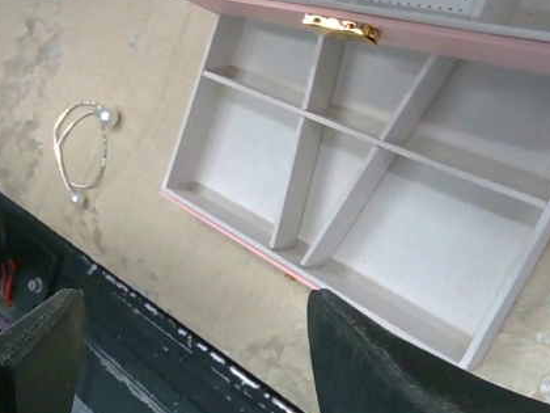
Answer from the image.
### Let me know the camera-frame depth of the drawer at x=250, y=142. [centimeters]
37.3cm

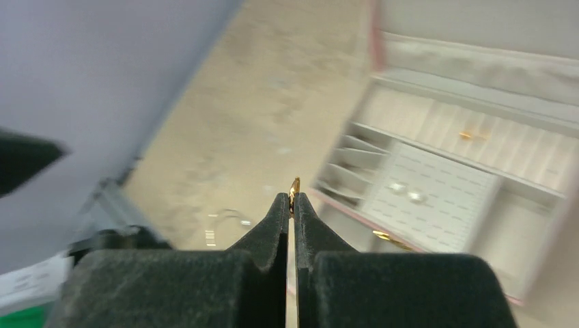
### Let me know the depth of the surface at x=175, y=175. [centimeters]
59.3cm

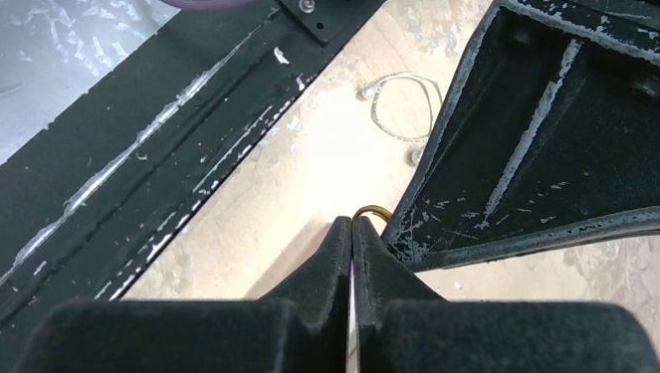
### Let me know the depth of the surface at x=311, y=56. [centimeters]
37.2cm

